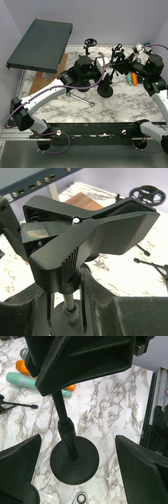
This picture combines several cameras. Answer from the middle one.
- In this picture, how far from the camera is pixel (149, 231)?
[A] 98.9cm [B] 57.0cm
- [B] 57.0cm
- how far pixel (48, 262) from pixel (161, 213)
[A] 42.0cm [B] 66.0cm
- [B] 66.0cm
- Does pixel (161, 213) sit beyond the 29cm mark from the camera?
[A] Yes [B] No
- [A] Yes
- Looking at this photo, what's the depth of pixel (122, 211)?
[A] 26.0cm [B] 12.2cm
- [B] 12.2cm
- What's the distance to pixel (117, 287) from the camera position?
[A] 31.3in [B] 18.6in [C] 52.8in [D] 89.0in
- [B] 18.6in
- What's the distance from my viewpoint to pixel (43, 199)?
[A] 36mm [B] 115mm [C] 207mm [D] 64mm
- [B] 115mm
